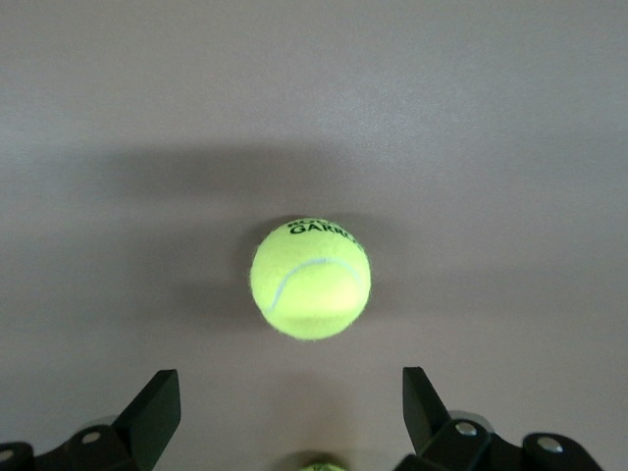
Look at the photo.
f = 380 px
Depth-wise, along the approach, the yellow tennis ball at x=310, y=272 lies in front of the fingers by 33 millimetres.
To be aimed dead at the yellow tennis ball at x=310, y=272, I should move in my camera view up.
